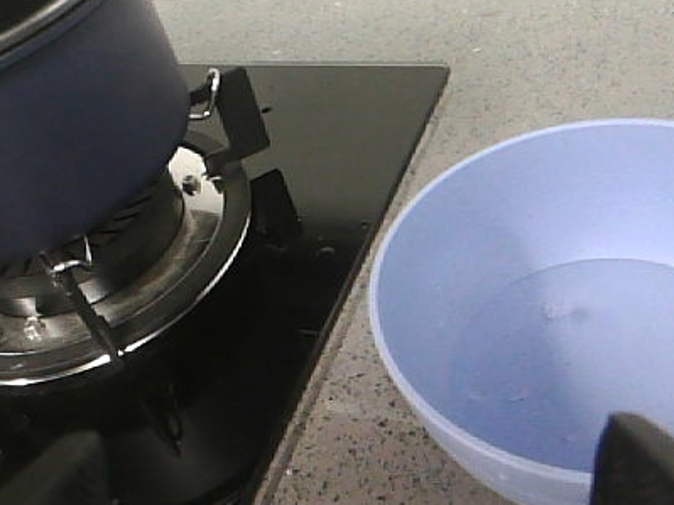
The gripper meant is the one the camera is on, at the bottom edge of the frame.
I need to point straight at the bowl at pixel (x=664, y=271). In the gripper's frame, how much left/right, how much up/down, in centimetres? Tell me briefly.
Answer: You'd move 11.9 cm right and 4.4 cm down.
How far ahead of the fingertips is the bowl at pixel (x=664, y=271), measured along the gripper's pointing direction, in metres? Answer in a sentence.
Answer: Projected onto the approach axis, the distance from the fingertips to the bowl at pixel (x=664, y=271) comes to 0.191 m.
